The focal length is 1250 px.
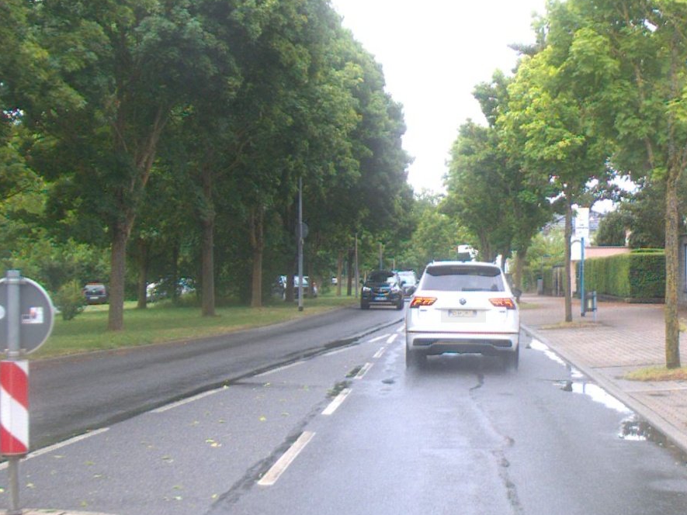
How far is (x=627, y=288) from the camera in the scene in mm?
53476

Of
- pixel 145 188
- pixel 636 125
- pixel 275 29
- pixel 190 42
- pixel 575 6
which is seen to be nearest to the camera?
pixel 636 125

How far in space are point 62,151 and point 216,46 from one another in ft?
22.8

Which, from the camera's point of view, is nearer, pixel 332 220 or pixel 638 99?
pixel 638 99

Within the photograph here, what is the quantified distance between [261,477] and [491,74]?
48.4 m

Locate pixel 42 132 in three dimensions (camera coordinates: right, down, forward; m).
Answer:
(-6.87, -2.75, 29.75)

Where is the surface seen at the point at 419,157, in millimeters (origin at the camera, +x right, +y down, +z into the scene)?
(3725, -4661, 61156)

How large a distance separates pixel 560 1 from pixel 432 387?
20.0 feet

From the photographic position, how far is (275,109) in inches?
1182

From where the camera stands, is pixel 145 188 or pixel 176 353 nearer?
pixel 176 353

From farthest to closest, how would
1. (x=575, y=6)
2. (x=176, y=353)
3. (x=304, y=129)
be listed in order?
1. (x=304, y=129)
2. (x=176, y=353)
3. (x=575, y=6)

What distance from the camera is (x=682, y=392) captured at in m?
15.1

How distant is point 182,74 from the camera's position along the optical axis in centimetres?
2706

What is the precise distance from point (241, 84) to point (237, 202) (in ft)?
56.1

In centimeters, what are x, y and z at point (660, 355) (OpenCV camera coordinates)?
(541, 160, 2106)

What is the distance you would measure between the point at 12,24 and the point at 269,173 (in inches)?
895

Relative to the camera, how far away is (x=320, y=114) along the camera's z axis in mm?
37655

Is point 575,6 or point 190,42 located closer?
point 575,6

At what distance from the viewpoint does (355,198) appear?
6069 centimetres

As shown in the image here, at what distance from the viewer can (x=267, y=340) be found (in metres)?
26.9

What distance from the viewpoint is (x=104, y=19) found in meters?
21.9

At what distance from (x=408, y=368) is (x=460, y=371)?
31.7 inches

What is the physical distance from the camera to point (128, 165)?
96.2ft
